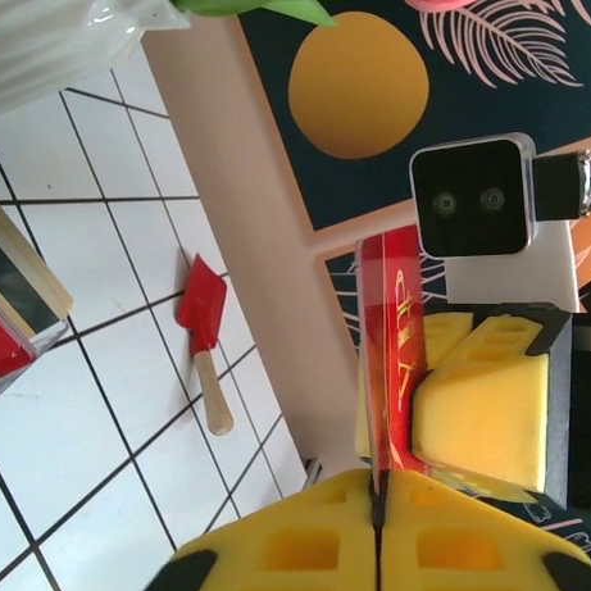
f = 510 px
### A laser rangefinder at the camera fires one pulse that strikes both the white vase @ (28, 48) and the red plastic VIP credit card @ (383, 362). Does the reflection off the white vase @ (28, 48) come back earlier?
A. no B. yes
A

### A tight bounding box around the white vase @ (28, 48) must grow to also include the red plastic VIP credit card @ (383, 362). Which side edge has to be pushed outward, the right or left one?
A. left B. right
B

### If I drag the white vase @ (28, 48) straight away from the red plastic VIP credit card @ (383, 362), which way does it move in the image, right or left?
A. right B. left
B

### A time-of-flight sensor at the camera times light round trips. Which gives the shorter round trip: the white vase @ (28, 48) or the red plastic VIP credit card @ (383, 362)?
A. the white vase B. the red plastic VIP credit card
B

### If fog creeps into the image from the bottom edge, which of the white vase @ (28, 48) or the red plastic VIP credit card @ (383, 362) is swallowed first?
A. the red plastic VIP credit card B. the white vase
A

